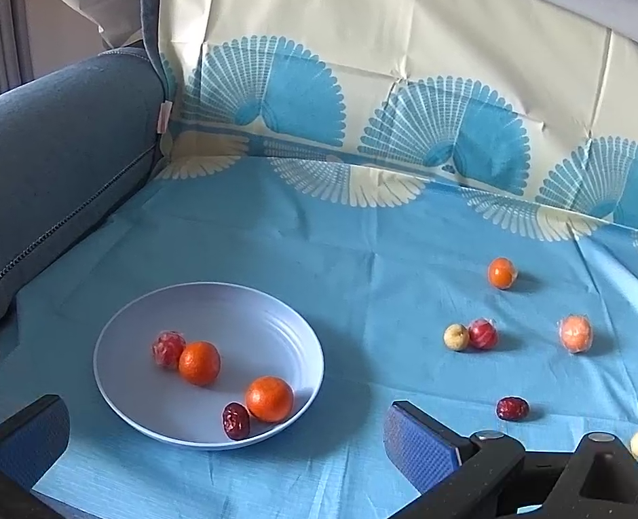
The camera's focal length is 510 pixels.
[request] Give me the direct distance from the spot at (x=158, y=480) to the spot at (x=439, y=326). Give it in millimeters.
[reply] The actual distance between the spot at (x=158, y=480) and the spot at (x=439, y=326) is close to 326mm.
[request] Work out how far the spot at (x=520, y=498) is from the camera's viewpoint. Give it in millimeters.
[reply] Looking through the camera, the spot at (x=520, y=498) is about 86mm away.
[request] how far away is the spot at (x=497, y=133) from the camera in this shot
Give it in millimeters.
[reply] The depth at the spot at (x=497, y=133) is 738mm.
[request] How far is the spot at (x=158, y=480) from where the picture was taken, in millimeters?
[reply] The estimated depth of the spot at (x=158, y=480) from the camera is 335mm.
[request] Who is nearer to the camera, the spot at (x=439, y=326) or the spot at (x=622, y=1)?
[reply] When the spot at (x=439, y=326) and the spot at (x=622, y=1) are compared by distance to the camera, the closer is the spot at (x=439, y=326).
